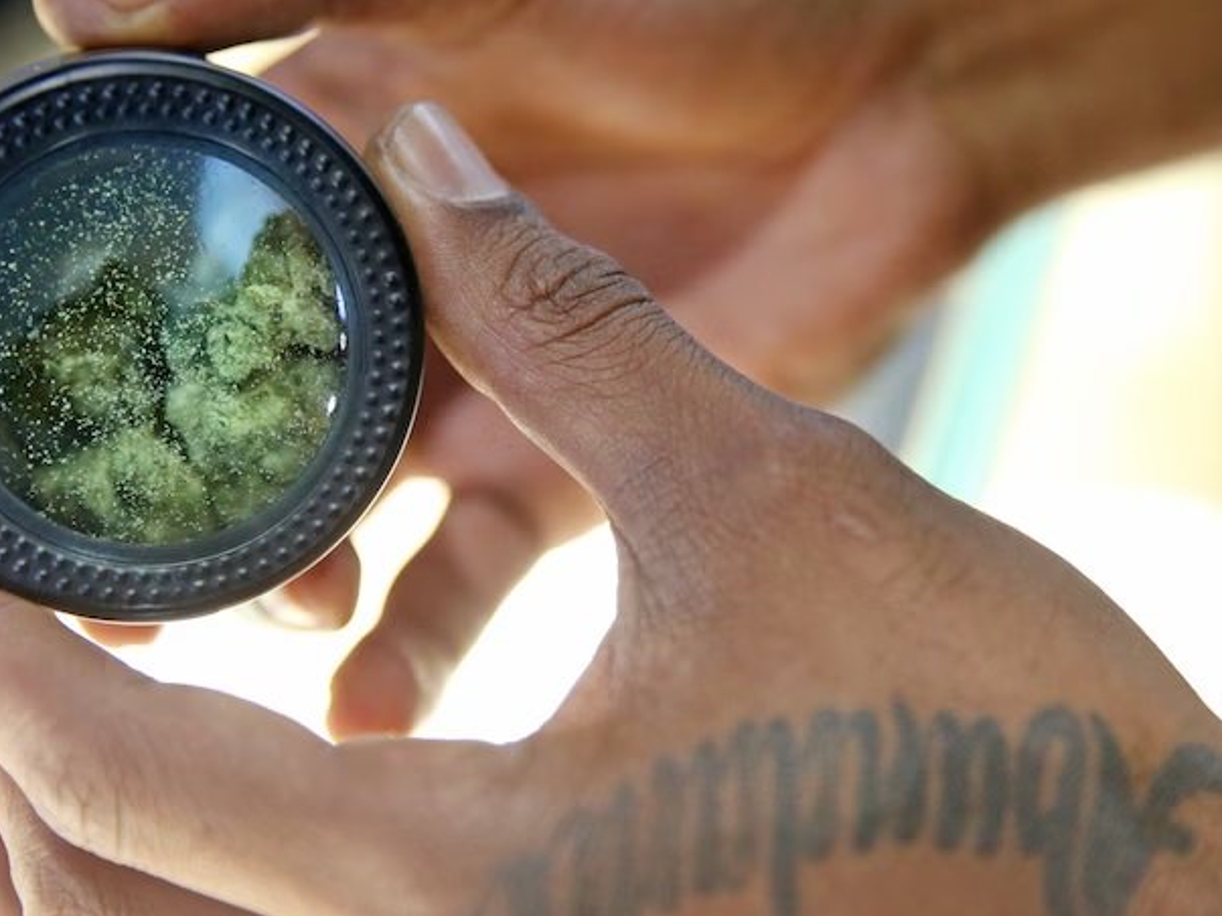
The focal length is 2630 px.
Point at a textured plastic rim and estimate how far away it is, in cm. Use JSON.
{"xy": [82, 120], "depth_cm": 32.2}
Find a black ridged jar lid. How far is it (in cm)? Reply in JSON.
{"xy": [136, 339], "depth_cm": 32.4}
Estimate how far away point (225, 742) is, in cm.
29.0
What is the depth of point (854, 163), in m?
0.447
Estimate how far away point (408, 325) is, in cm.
32.5
